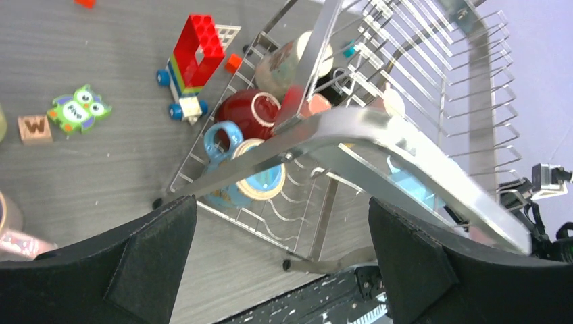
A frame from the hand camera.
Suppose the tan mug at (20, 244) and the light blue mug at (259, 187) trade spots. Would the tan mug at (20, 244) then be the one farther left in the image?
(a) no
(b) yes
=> a
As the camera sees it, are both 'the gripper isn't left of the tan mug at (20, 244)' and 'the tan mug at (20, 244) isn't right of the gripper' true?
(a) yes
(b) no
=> a
